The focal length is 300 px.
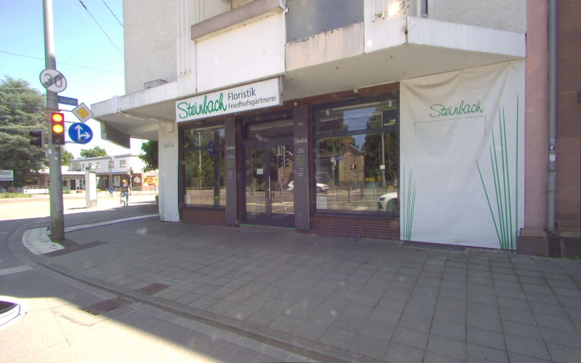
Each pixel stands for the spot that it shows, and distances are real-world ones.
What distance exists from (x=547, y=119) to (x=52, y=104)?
1111 cm

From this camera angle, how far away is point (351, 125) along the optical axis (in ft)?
32.0

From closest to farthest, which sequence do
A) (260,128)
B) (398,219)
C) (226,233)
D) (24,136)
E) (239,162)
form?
(398,219) < (226,233) < (239,162) < (260,128) < (24,136)

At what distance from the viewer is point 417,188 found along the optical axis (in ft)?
20.0

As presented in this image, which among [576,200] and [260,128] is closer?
[576,200]

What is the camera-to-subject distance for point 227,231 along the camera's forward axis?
8.20 metres

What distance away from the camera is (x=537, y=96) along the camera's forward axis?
5103 millimetres

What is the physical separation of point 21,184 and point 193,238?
60.9m

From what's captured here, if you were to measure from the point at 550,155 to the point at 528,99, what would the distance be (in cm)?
100

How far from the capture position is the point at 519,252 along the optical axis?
207 inches

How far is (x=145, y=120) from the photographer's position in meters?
9.80

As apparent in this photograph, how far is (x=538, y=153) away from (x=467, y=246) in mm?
1961

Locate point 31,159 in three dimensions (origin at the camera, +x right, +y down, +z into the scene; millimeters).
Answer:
(-44513, -4560, 50936)

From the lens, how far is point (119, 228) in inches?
373

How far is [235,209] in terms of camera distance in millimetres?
8486

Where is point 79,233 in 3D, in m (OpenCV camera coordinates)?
(-6.40, 1.34, 9.00)

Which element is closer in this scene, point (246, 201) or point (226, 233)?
point (226, 233)

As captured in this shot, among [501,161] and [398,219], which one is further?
[398,219]

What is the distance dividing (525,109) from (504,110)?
295 millimetres

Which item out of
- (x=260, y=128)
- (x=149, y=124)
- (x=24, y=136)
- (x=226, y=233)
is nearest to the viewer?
(x=226, y=233)

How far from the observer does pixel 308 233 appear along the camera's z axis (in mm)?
7409

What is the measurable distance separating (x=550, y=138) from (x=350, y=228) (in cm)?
392

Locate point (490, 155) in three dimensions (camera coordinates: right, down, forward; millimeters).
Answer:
(3666, -553, 5452)
